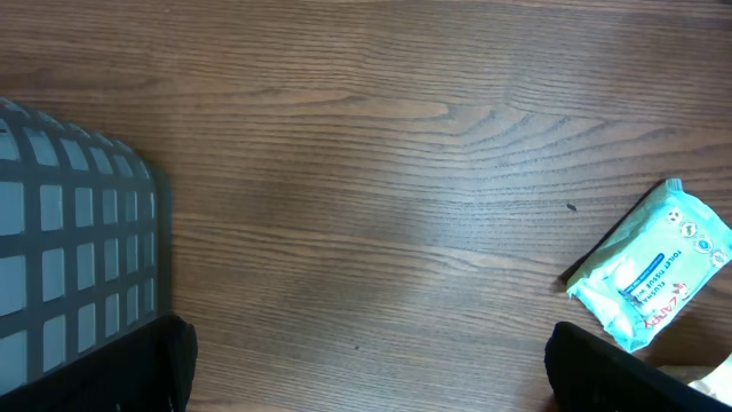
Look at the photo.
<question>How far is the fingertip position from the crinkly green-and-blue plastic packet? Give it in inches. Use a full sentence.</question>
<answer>From the end effector fingertips to the crinkly green-and-blue plastic packet it is 11.2 inches.</answer>
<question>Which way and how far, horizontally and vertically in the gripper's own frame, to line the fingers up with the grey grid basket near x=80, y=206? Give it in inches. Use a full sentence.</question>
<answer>To center the grey grid basket near x=80, y=206 on the tool axis, the gripper moves 6.5 inches to the left and 0.9 inches down.</answer>
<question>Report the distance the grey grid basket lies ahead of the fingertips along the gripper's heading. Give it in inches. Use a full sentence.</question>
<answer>Counting only the direction the gripper points, the grey grid basket is ahead of the jaw tips by 4.8 inches.</answer>
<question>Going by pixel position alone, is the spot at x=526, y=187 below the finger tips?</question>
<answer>No.</answer>
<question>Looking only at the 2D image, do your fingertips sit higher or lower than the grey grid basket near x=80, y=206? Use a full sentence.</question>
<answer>In the 2D image, the fingertips appear lower than the grey grid basket near x=80, y=206.</answer>
